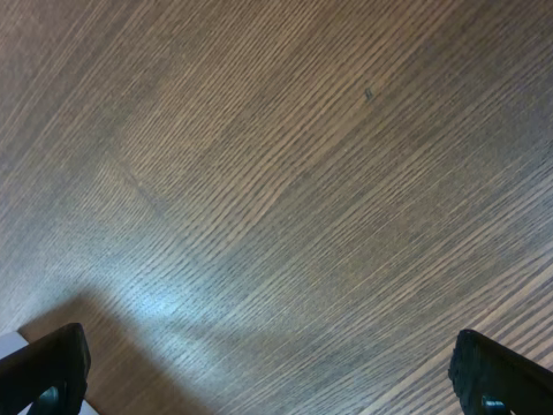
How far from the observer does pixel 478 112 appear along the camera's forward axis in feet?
0.616

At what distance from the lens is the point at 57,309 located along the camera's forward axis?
10.28 inches

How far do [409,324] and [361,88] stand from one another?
13.2 cm

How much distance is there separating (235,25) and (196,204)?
0.349 feet

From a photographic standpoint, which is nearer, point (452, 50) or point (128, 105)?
point (452, 50)

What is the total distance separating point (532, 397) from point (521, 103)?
0.530ft

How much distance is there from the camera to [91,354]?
25.8 cm

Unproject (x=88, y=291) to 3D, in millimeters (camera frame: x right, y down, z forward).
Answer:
(-128, 57, 253)

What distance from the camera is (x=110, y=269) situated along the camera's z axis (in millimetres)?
248

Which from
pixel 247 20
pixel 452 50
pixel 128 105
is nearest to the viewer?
pixel 452 50

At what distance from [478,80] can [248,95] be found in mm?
121

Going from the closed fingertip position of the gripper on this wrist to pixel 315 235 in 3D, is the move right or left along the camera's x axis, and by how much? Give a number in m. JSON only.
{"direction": "right", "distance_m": 0.022}

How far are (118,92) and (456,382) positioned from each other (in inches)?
9.19

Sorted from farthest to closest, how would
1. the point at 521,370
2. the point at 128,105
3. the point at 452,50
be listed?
the point at 128,105
the point at 452,50
the point at 521,370

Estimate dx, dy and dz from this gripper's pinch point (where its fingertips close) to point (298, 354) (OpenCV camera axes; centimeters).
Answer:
(1.4, 5.3, 12.7)

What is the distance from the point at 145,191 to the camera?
0.236 m

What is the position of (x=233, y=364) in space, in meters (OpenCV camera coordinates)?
(-0.027, 0.098, 0.233)

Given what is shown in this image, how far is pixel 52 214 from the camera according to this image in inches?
10.02

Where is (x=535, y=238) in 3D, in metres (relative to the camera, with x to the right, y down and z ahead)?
(0.131, 0.015, 0.187)

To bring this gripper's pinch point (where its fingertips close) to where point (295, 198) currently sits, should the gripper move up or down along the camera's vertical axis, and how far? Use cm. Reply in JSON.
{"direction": "up", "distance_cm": 3.9}

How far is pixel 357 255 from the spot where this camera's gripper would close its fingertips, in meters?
0.123

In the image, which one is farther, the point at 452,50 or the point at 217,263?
the point at 217,263

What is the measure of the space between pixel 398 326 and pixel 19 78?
0.290 m

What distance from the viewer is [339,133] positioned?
8.07 inches

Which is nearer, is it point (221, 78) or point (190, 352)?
point (221, 78)

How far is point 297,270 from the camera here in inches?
8.57

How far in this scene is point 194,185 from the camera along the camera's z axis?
228 millimetres
